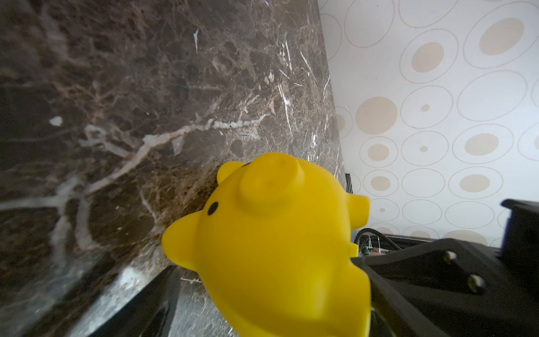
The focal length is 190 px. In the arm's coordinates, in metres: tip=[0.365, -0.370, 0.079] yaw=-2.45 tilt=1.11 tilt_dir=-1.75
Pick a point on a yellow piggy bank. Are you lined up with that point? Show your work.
Yellow piggy bank: pixel (266, 246)
Spot straight below the gripper: (267, 275)
Error right in the image ≈ -0.016 m
Error up in the image ≈ 0.017 m
Image right, in the arm's axes = (cos(yaw), sin(yaw)) = (cos(-2.45), sin(-2.45)) = (-0.770, -0.638)
Image up, in the arm's axes = (-sin(yaw), cos(yaw)) = (0.638, -0.770)
Move = error right · image right + error up · image up = -0.016 · (-0.770, -0.638) + 0.017 · (0.638, -0.770) = (0.023, -0.003) m
Goal = tip + move = (0.365, -0.370) + (0.023, -0.003) = (0.388, -0.373) m
Length of the move = √(0.023² + (-0.003)²) = 0.023 m
Lined up (within 0.02 m)? 0.023 ≥ 0.02, so no
